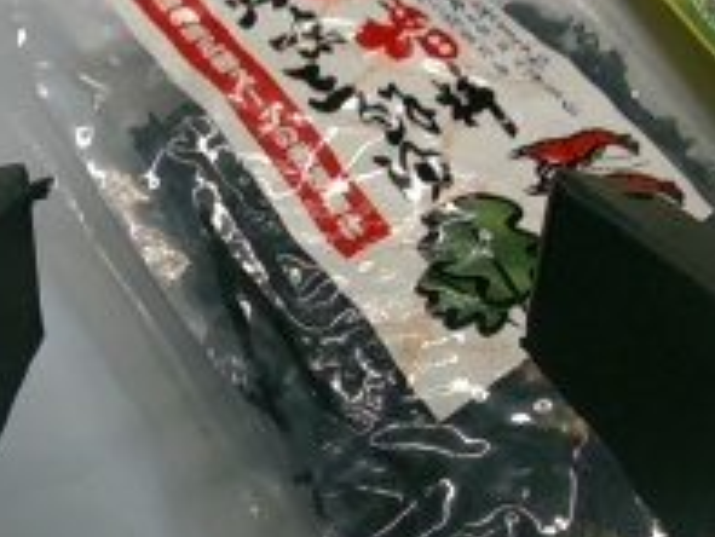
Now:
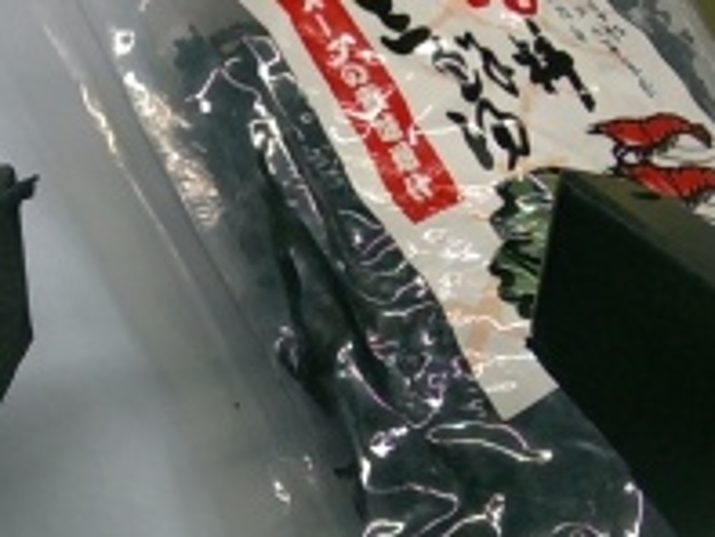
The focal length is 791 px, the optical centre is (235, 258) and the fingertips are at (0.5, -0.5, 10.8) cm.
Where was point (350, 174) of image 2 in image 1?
[286, 223]
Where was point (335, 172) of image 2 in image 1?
[273, 223]
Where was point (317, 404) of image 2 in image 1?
[274, 423]
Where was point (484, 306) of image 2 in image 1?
[412, 324]
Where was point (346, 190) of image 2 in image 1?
[284, 237]
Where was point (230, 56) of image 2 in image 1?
[174, 136]
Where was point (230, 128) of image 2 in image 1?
[178, 198]
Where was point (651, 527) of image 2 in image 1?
[588, 505]
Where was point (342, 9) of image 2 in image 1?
[272, 80]
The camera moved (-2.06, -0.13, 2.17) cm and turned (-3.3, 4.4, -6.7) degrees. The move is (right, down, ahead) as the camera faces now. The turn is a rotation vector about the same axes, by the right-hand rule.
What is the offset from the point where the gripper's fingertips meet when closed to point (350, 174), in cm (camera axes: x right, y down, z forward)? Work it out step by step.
Match in image 1: (286, 223)
Lens distortion: small
With the camera's turn undone = (286, 223) rotated by (3.3, -4.4, 6.7) degrees = (232, 180)
Disparity in x = 232 - 350 = -118 px
Pixels from centre = 232 - 235 = -3 px
Depth = (focal length × move right - pixels from centre × move ahead) / disparity = (791 × (-2.06) - (-3) × 2.17) / (-118) = (-1629.46 - (-6.51)) / (-118) = -1622.95 / (-118) = 13.8 cm
Right of the camera = (x - centre x) × depth / focal length = (350 - 235) × 13.8 / 791 = 2.0 cm
Down from the camera = (y - centre y) × depth / focal length = (174 - 258) × 13.8 / 791 = -1.5 cm
From the fingertips = (right, down, depth) - fingertips = (2.0, -1.5, 13.8) - (0.5, -0.5, 10.8) = (1.5, -1.0, 3.0) cm
Between the fingers? no
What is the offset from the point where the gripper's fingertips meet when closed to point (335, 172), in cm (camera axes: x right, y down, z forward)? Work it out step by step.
Match in image 1: (273, 223)
Lens distortion: small
With the camera's turn undone = (273, 223) rotated by (3.3, -4.4, 6.7) degrees = (219, 178)
Disparity in x = 219 - 335 = -116 px
Pixels from centre = 219 - 235 = -16 px
Depth = (focal length × move right - pixels from centre × move ahead) / disparity = (791 × (-2.06) - (-16) × 2.17) / (-116) = (-1629.46 - (-34.72)) / (-116) = -1594.74 / (-116) = 13.7 cm
Right of the camera = (x - centre x) × depth / focal length = (335 - 235) × 13.7 / 791 = 1.7 cm
Down from the camera = (y - centre y) × depth / focal length = (172 - 258) × 13.7 / 791 = -1.5 cm
From the fingertips = (right, down, depth) - fingertips = (1.7, -1.5, 13.7) - (0.5, -0.5, 10.8) = (1.2, -1.0, 2.9) cm
Between the fingers? no
